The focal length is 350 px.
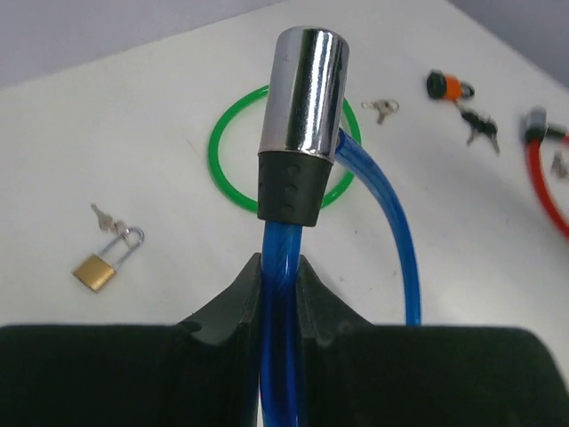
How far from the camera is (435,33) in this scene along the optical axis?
2.014 feet

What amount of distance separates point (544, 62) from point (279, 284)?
0.76 metres

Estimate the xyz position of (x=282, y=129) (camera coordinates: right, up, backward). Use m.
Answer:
(-0.001, 0.027, -0.103)

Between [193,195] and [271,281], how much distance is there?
30.3cm

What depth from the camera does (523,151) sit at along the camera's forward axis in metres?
0.50

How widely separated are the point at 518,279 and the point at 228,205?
1.141 ft

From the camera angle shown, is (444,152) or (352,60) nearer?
(444,152)

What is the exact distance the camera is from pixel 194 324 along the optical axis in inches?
2.93

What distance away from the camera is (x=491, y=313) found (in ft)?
1.23

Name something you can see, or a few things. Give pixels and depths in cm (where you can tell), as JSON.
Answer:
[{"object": "blue cable", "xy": [278, 294]}, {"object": "brass padlock", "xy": [100, 267], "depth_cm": 32.8}]

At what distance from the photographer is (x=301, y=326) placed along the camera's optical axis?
7.6 centimetres

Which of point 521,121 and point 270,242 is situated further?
point 521,121

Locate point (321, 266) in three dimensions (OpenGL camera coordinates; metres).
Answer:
(0.037, -0.051, -0.373)

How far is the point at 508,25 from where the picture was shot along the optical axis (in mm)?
635

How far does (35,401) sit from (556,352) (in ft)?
1.55

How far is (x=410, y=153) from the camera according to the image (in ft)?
1.53

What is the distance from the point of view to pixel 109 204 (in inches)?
14.67

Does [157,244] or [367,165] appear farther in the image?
[157,244]
